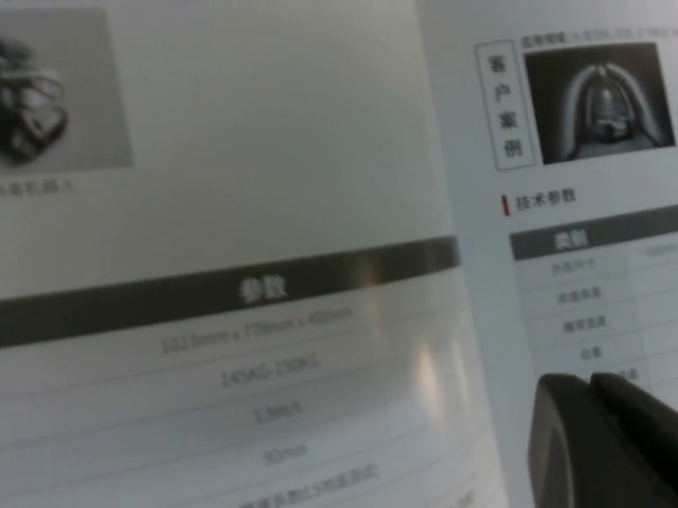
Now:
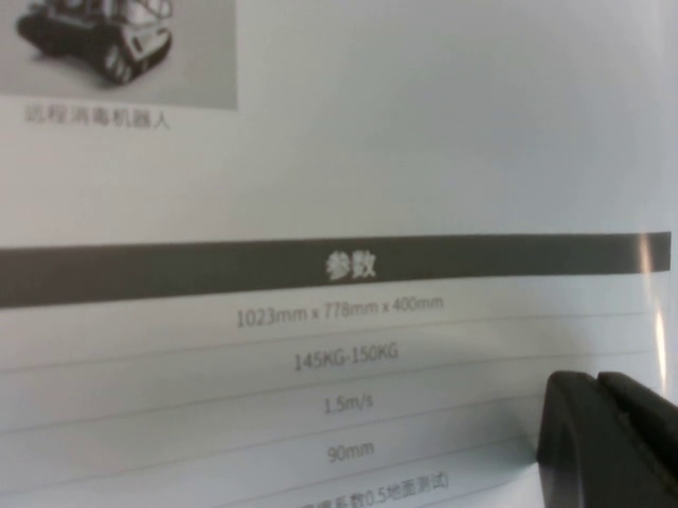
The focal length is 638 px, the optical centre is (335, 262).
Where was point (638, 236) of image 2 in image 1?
[453, 240]
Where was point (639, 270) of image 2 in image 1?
[457, 265]
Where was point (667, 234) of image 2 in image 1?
[476, 235]
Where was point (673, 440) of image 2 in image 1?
on the gripper
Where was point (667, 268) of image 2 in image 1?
[480, 260]
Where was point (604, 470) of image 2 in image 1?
on the gripper
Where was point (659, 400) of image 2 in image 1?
on the gripper
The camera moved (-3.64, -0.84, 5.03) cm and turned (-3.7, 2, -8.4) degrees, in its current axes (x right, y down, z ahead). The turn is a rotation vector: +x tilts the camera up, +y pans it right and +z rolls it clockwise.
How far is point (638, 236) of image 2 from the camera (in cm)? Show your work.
In image 1: (453, 240)
Lens distortion: small
Without the rotation = (453, 240) rotated by (3.7, -2, 8.4) degrees = (435, 215)
Shift in x = 435 - 638 = -203 px
Pixels from centre = 435 - 335 = 100 px
Depth = (focal length * move right - pixels from centre * move ahead) / shift = (638 * (-3.64) - 100 * 5.03) / (-203) = (-2322.32 - 503) / (-203) = -2825.32 / (-203) = 13.9 cm
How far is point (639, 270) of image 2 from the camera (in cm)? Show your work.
In image 1: (457, 265)
Lens distortion: small
Without the rotation = (457, 265) rotated by (3.7, -2, 8.4) degrees = (436, 240)
Shift in x = 436 - 639 = -203 px
Pixels from centre = 436 - 335 = 101 px
Depth = (focal length * move right - pixels from centre * move ahead) / shift = (638 * (-3.64) - 101 * 5.03) / (-203) = (-2322.32 - 508.03) / (-203) = -2830.35 / (-203) = 13.9 cm
